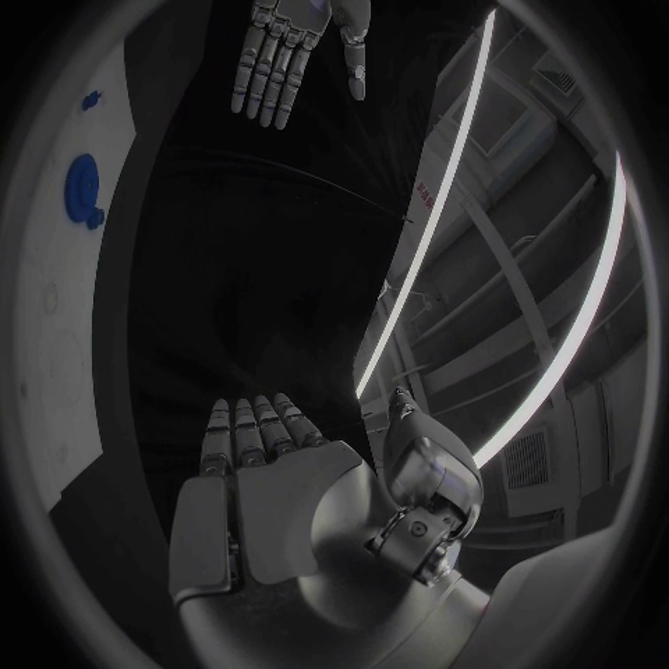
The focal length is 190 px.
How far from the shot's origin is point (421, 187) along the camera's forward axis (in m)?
1.99

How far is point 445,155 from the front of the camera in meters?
1.62
